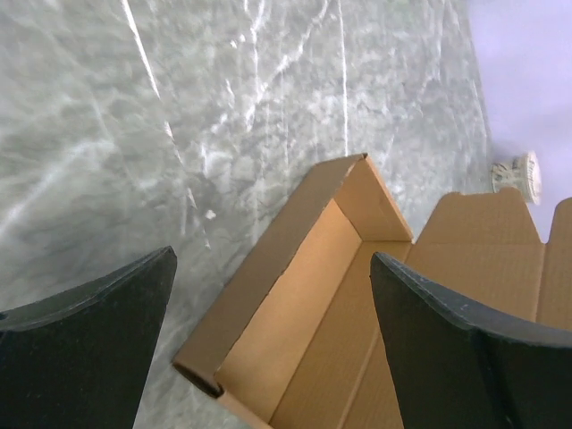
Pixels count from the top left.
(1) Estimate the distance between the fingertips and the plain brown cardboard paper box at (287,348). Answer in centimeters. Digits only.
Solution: 13
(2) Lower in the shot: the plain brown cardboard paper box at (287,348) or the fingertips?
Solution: the plain brown cardboard paper box at (287,348)
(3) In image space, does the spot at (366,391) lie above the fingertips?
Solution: no
